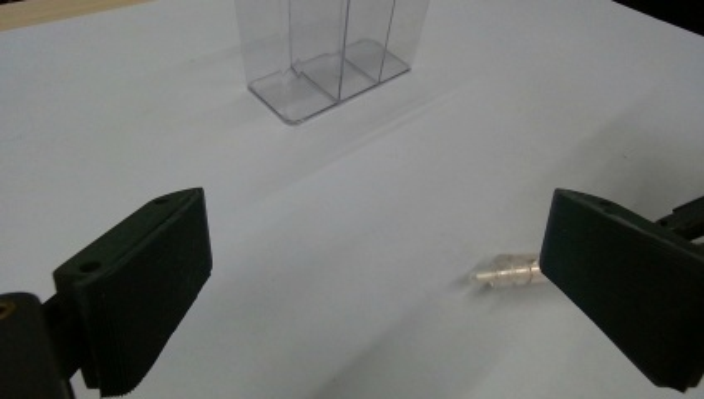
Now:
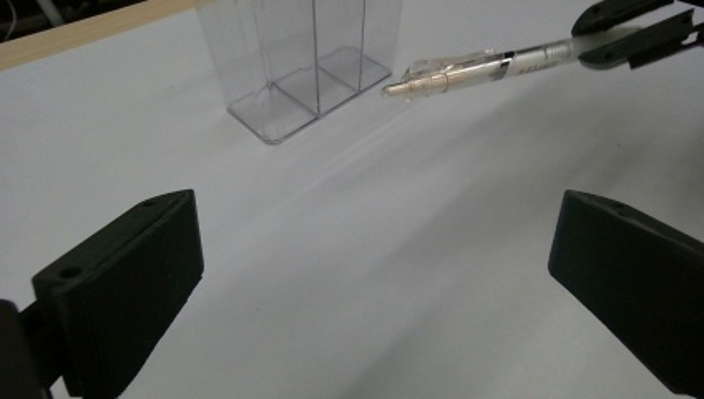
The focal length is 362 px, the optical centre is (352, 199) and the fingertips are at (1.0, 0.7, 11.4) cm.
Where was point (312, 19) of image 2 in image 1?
[346, 4]
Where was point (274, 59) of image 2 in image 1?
[300, 42]
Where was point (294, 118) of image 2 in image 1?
[314, 102]
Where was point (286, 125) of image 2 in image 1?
[306, 107]
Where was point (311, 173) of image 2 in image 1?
[328, 156]
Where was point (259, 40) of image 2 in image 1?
[289, 22]
